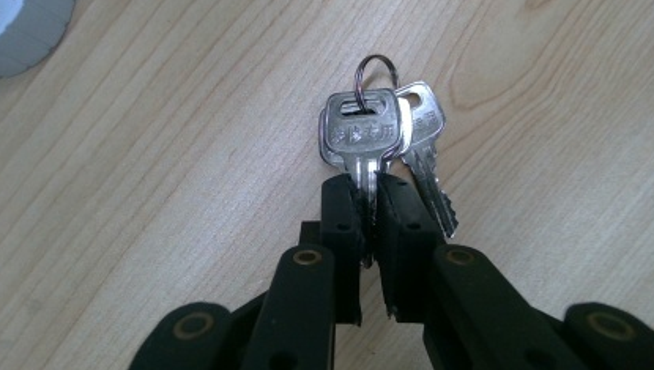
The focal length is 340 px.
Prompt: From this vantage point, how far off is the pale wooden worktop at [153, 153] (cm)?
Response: 11.5 cm

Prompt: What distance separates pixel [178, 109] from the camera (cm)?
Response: 11.5 cm

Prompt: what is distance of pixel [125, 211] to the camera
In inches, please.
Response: 4.5 in

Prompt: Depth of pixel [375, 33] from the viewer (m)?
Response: 0.114 m

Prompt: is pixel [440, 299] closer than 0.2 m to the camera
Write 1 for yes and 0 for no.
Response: 1

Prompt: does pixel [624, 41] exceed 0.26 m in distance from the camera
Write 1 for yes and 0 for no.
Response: 0

